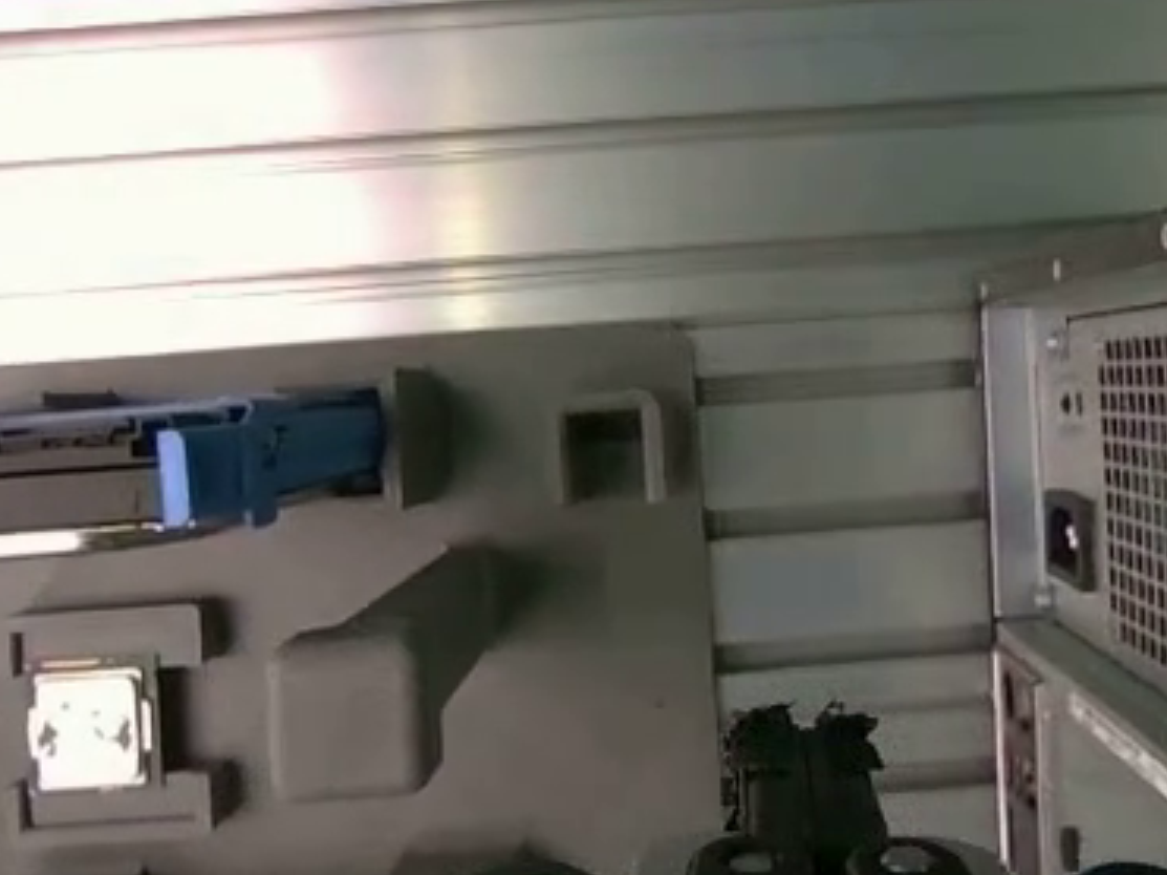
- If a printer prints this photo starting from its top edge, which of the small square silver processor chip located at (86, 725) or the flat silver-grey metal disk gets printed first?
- The flat silver-grey metal disk.
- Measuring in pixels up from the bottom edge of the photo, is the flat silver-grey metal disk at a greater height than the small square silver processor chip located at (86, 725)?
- Yes.
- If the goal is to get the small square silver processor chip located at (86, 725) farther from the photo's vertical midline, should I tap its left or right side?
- Right.
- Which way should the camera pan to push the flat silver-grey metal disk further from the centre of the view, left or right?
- Right.
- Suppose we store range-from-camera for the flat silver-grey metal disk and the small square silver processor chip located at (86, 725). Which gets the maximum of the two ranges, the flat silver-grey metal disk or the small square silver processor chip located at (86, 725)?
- The small square silver processor chip.
